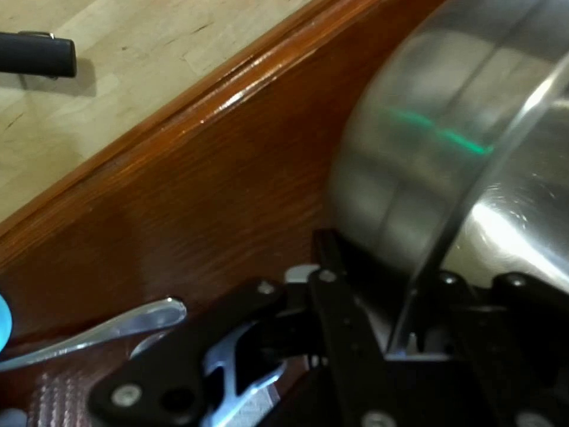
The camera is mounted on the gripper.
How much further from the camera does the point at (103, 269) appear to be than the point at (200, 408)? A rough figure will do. 192 mm, approximately.
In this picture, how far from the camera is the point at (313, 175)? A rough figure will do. Close to 296 mm.
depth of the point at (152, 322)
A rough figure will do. Looks like 304 mm.
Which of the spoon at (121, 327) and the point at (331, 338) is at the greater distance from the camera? the spoon at (121, 327)
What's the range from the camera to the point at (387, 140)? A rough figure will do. 135 mm.
